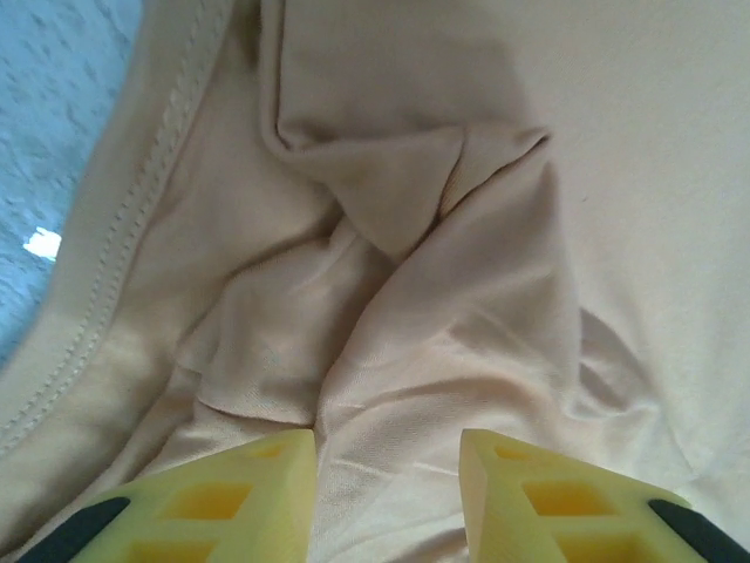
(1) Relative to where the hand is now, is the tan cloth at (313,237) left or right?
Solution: Going by the photo, left.
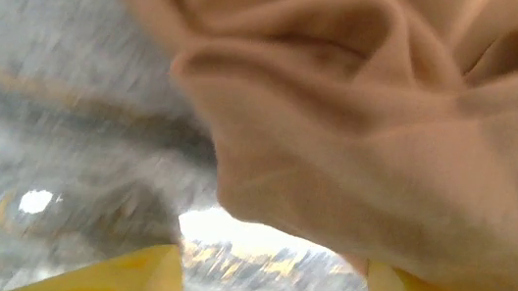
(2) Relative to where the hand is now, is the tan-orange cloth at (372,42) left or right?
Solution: Going by the photo, right.
